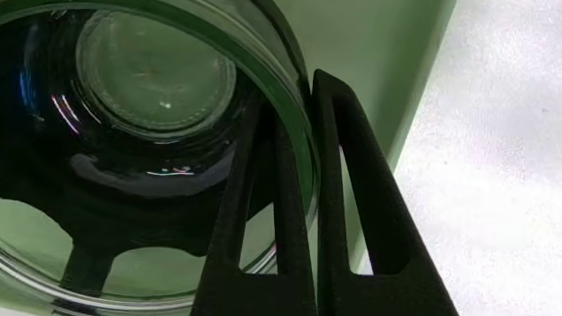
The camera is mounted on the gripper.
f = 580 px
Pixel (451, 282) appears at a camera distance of 18.2 centimetres.
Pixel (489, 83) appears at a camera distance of 15.2 centimetres.
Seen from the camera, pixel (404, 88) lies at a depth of 14.9 centimetres.
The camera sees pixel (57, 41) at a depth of 10.4 centimetres.
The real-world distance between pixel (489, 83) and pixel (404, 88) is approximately 2.3 centimetres.
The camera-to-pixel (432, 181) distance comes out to 16.6 centimetres.
